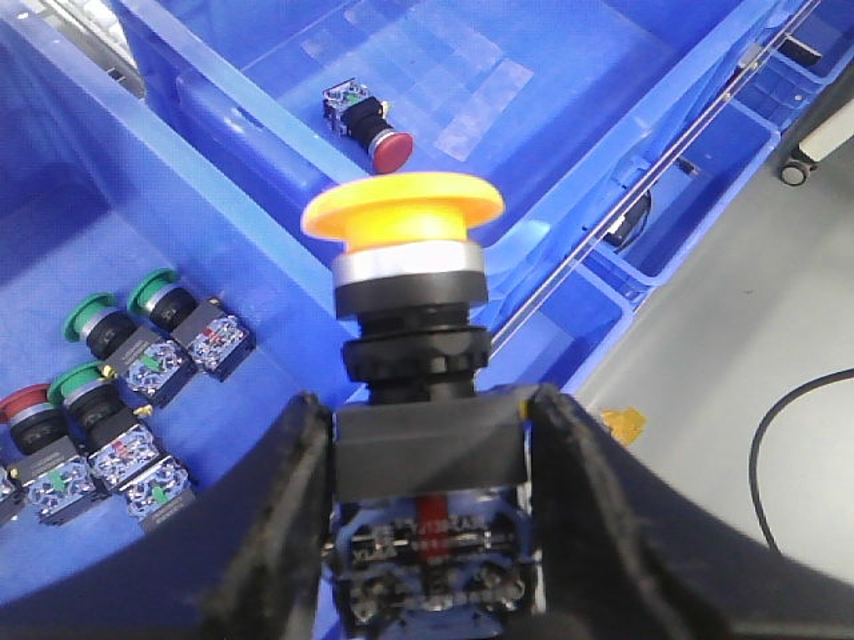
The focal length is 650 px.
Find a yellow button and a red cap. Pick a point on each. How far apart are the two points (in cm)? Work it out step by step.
Yellow button: pixel (402, 207), depth ~ 10.8 cm
Red cap: pixel (392, 152), depth ~ 52.2 cm
Gap in the image plane ~ 9.9 cm
Depth gap = 52.2 - 10.8 = 41.4 cm
Straight-line distance = sqrt(gap in the image plane**2 + depth gap**2) = sqrt(9.9**2 + 41.4**2) = 42.6 cm
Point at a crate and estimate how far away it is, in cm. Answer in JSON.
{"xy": [737, 143], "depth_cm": 120.7}
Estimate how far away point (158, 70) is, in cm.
38.4
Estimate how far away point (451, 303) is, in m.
0.110
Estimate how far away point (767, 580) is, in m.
0.063
